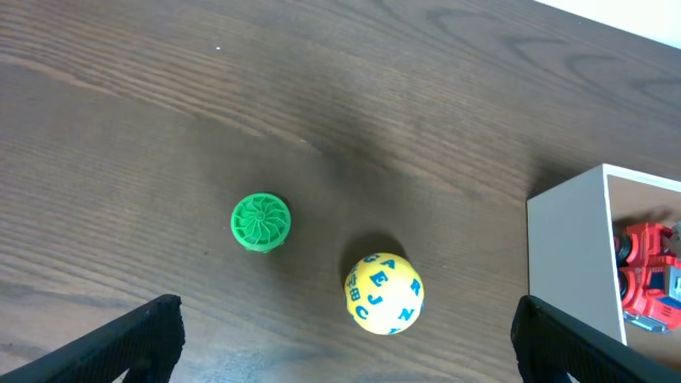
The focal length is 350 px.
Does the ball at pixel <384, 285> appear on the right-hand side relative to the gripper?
Yes
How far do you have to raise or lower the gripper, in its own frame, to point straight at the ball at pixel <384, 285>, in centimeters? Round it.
Down 11 centimeters
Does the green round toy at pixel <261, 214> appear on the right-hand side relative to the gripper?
No
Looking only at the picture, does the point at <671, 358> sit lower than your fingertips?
Yes
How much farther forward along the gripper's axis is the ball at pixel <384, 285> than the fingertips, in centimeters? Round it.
14 centimeters
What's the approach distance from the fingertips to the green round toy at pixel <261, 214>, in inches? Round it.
8 inches
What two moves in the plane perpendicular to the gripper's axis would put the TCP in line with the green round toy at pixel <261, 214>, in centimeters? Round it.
Left 7 centimeters; down 8 centimeters
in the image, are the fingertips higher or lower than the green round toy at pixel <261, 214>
Lower
